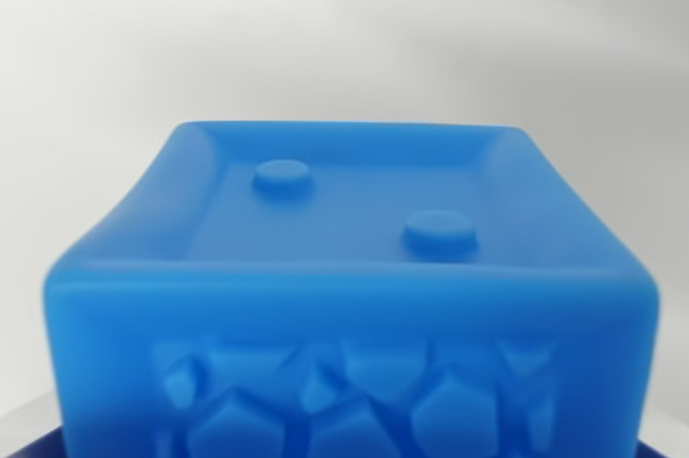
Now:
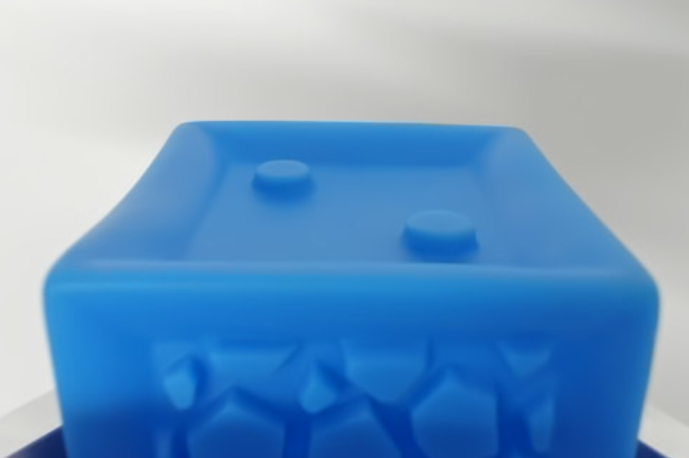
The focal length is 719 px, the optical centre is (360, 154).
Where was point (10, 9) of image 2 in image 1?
out of view
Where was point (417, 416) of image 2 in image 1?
moved
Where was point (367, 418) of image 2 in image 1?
moved
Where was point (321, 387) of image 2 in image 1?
moved
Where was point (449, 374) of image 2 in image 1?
moved
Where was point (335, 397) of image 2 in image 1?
moved
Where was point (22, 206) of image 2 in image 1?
out of view
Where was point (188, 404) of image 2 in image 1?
on the gripper
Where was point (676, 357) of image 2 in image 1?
out of view
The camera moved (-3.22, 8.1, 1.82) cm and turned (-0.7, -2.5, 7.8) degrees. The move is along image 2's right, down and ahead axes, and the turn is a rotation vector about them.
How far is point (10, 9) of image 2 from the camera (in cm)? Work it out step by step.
Match in image 1: out of view, so can't triangulate
Estimated depth: about 23.3 cm
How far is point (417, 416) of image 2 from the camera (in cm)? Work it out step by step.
Match in image 1: it moved, so can't triangulate
Estimated depth: about 7.2 cm
